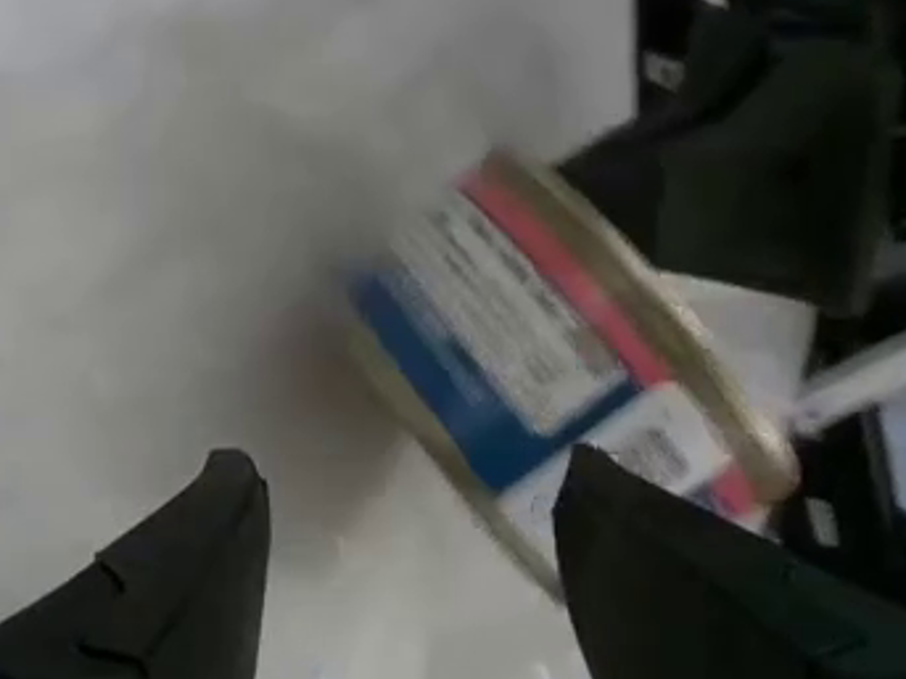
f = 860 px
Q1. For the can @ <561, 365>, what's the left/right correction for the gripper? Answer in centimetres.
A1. Right: 2.8 cm.

